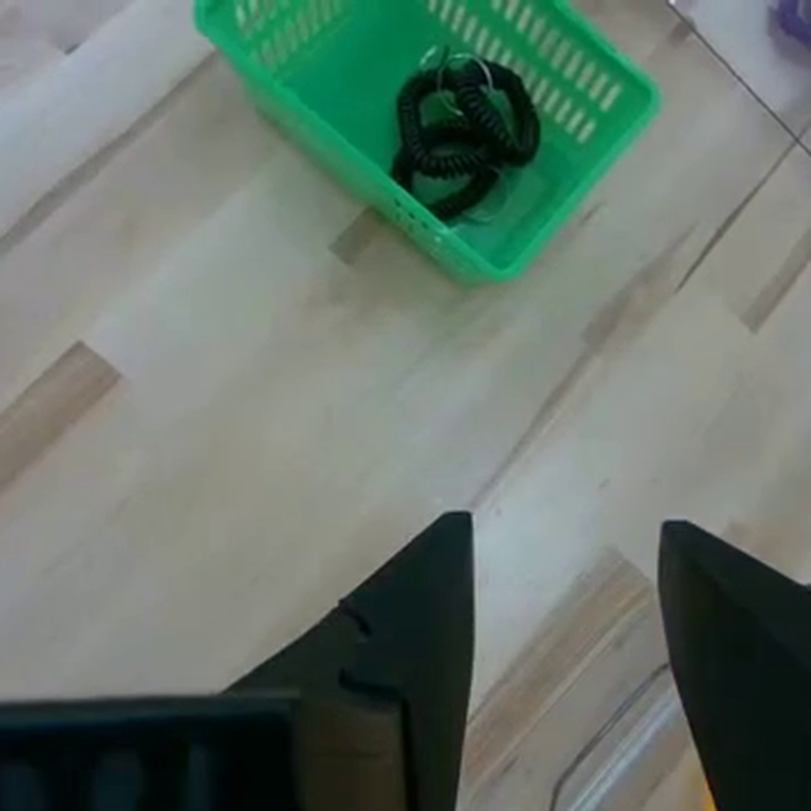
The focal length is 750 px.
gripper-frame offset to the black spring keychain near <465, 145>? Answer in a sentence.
In the end effector's frame, the offset from the fingertips to the black spring keychain near <465, 145> is 3.2 cm to the left, 5.7 cm up and 26.9 cm forward.
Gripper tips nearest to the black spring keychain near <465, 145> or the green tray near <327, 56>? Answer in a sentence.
Among the black spring keychain near <465, 145> and the green tray near <327, 56>, the end effector's fingertips are closer to the black spring keychain.
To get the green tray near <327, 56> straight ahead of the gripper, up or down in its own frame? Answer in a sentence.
For pointing at the green tray near <327, 56>, the required vertical shift in the gripper's own frame is up.
